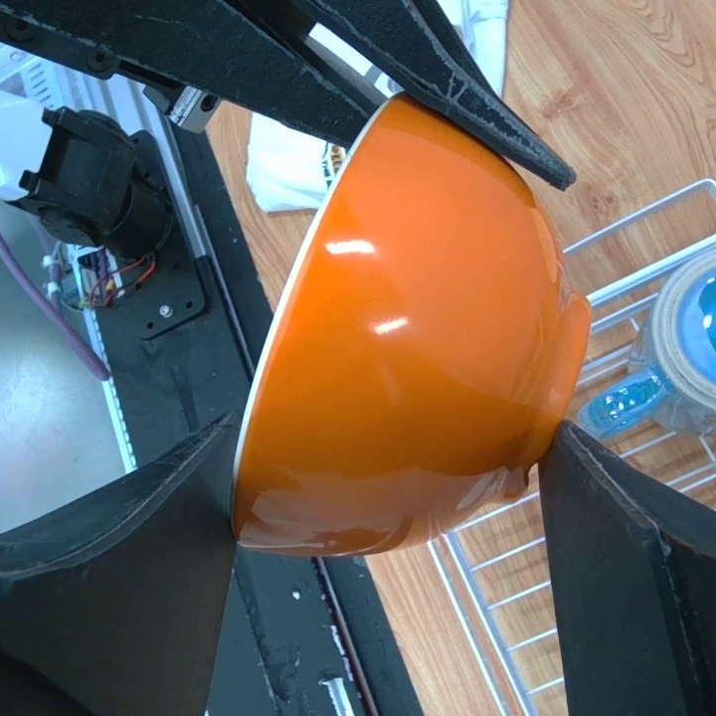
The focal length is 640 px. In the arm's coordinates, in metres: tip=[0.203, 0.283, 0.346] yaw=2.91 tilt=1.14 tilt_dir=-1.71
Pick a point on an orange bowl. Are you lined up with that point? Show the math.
Orange bowl: at (421, 361)
Where the gripper would land if it went straight down: (385, 429)
Offset right in the image ≈ 0.015 m
Offset up in the image ≈ 0.008 m
Image right, in the arm's axes = (cos(yaw), sin(yaw)) = (cos(2.91), sin(2.91)) = (-0.973, 0.230)
Image up, in the arm's axes = (-sin(yaw), cos(yaw)) = (-0.230, -0.973)
Move = offset right · image right + offset up · image up = 0.015 · (-0.973, 0.230) + 0.008 · (-0.230, -0.973) = (-0.016, -0.004) m
Target = tip + move = (0.203, 0.283) + (-0.016, -0.004) = (0.187, 0.279) m
Length of the move = √((-0.016)² + (-0.004)²) = 0.016 m
Lined up (within 0.02 m)? 0.016 < 0.02, so yes
